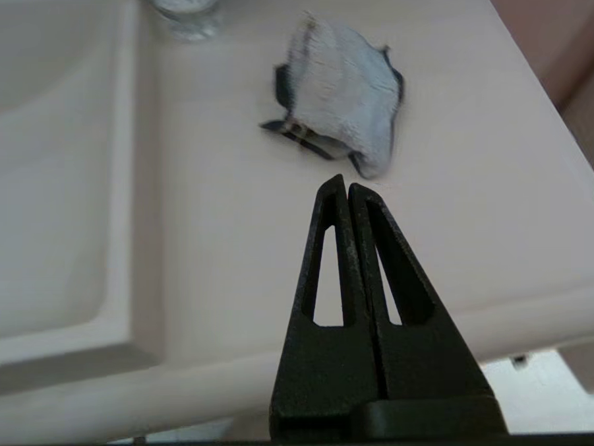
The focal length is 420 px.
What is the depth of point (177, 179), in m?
0.351
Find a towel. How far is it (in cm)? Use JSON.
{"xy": [340, 97], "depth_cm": 32.0}
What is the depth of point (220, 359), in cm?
28.4
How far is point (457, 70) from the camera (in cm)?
42.2
